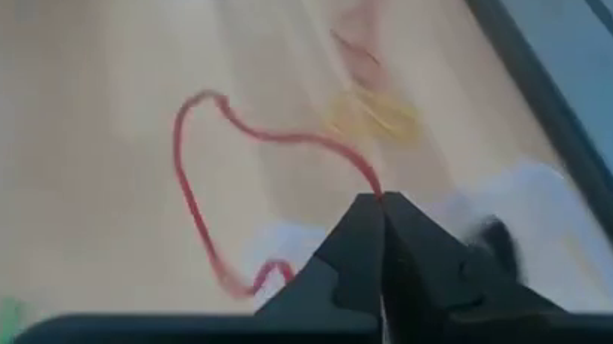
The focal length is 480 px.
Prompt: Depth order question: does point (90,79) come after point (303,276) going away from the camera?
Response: yes

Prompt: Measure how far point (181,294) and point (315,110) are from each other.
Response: approximately 6.8 inches

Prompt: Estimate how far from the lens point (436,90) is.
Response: approximately 16.5 inches

